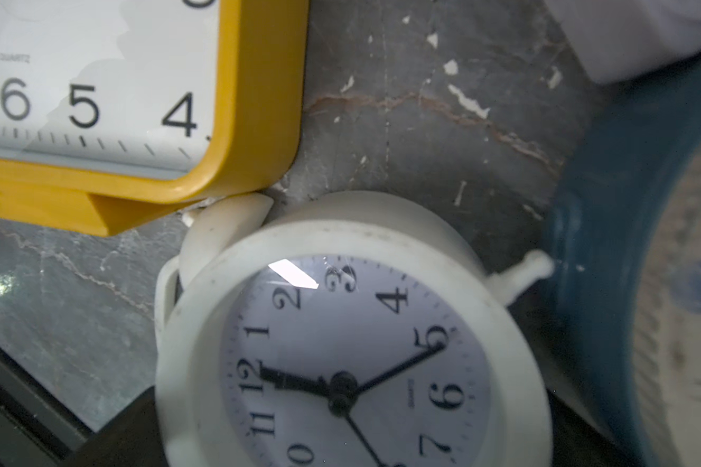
- Shift the hand to face the white alarm clock at (353, 390): how much over and up or down? Measure in cm. Use signs: + is right and up.
= 0.1, 1.4
